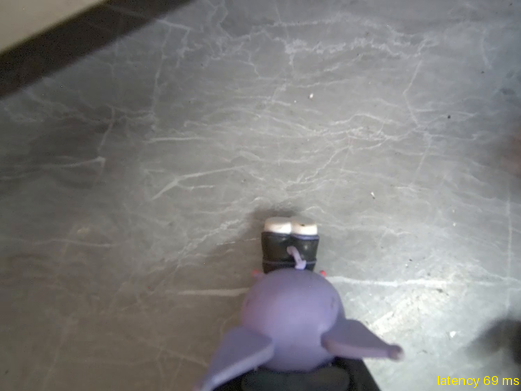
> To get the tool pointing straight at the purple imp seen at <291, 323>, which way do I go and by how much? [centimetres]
Roughly 0.0 centimeters to the right and 2.4 centimeters up.
